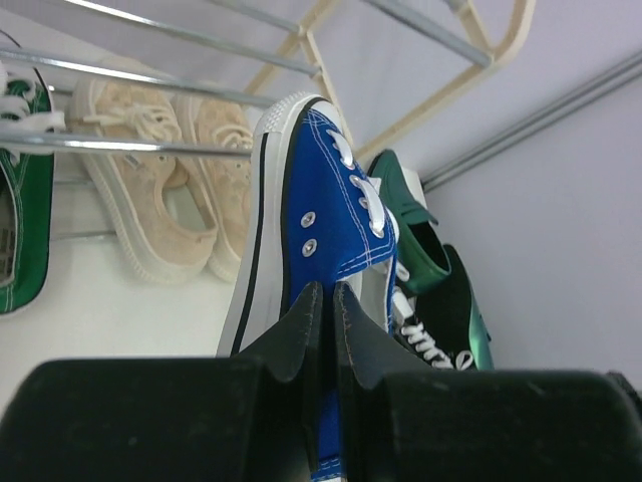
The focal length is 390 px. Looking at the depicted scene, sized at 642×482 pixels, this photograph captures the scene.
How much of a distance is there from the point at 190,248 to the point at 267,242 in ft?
0.704

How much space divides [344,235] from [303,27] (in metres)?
0.391

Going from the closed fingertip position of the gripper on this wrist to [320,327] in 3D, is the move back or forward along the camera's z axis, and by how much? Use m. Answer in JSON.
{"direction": "back", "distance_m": 0.049}

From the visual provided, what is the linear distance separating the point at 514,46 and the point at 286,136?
22.6 centimetres

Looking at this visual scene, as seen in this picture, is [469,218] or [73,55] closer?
[73,55]

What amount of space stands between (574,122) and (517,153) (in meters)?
0.115

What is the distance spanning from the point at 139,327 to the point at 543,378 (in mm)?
429

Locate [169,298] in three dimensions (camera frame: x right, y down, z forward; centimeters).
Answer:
(-17.3, 6.3, 43.0)

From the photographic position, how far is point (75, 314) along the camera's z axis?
1.201 ft

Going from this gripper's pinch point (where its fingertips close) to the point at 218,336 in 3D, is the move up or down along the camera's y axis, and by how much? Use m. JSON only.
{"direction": "down", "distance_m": 0.090}

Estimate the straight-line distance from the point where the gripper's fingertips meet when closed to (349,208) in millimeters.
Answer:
35

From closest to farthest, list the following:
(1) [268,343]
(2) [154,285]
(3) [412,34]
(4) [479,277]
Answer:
1. (1) [268,343]
2. (2) [154,285]
3. (3) [412,34]
4. (4) [479,277]

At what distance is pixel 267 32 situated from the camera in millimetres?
493

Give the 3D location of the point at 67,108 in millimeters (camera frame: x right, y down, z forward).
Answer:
(-266, -136, 398)

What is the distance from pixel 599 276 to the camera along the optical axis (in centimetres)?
68.6

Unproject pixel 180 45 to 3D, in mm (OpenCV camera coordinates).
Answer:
(-187, -251, 498)

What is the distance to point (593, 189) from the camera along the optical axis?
70.8 cm

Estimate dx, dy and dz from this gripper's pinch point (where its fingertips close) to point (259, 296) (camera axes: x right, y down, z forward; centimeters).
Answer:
(-2.9, 0.4, 1.6)

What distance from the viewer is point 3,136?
0.765 ft

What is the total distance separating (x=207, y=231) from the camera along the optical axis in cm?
35.7

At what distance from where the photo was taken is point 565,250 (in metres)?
0.732

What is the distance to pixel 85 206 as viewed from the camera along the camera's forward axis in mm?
406

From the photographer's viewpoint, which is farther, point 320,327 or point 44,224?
point 44,224

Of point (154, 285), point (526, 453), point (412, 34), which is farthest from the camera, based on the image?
point (412, 34)

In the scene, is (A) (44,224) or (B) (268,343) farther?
(A) (44,224)

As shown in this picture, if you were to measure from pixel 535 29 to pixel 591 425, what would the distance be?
70.0 centimetres

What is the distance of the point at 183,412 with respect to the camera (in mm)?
32
